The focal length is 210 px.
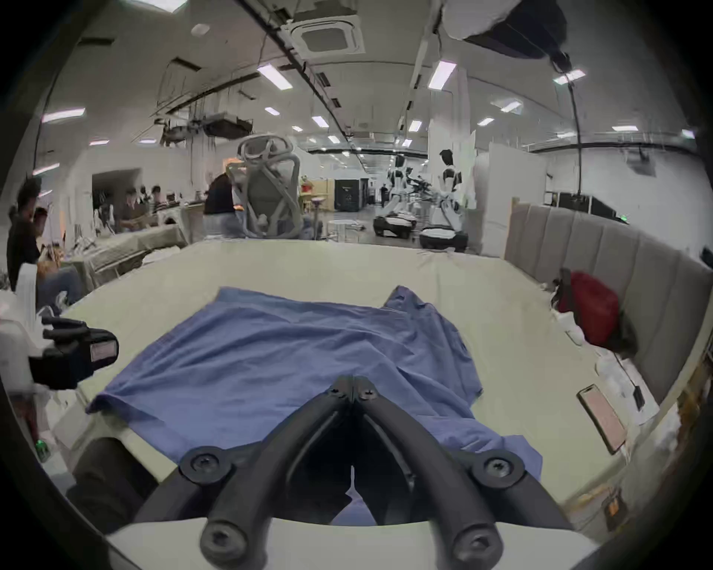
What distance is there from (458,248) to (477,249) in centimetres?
48.3

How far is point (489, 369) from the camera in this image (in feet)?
1.043

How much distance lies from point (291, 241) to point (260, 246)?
181mm

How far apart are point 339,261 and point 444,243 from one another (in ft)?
7.724

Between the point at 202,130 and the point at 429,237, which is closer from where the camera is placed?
the point at 429,237

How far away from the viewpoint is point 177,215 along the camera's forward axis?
6.285ft

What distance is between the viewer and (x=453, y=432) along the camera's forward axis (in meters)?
0.196

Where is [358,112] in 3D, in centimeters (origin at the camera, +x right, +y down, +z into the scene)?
(5.8, -605.5, 581.8)

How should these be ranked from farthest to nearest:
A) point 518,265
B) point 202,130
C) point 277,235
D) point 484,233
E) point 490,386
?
point 202,130 > point 484,233 > point 277,235 > point 518,265 > point 490,386

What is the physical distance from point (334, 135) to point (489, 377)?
327.68 inches

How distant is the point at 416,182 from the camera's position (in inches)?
104.91

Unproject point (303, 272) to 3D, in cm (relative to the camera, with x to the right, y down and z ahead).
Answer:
(-18.1, -4.4, 70.7)

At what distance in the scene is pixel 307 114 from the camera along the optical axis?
5504 mm

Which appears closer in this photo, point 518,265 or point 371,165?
point 518,265

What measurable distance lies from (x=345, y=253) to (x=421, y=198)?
3158 millimetres

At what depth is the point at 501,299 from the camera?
570 millimetres

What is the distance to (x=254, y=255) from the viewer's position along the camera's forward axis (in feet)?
2.907

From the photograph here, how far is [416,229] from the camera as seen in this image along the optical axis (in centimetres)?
383.1

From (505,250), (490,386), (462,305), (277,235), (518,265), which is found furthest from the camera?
(277,235)

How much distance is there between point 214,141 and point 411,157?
23.048 ft

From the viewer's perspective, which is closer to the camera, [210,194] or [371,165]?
[210,194]

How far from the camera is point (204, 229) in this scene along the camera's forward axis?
1495 millimetres

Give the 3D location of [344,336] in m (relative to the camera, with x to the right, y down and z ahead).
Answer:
(-0.021, 0.094, 0.380)
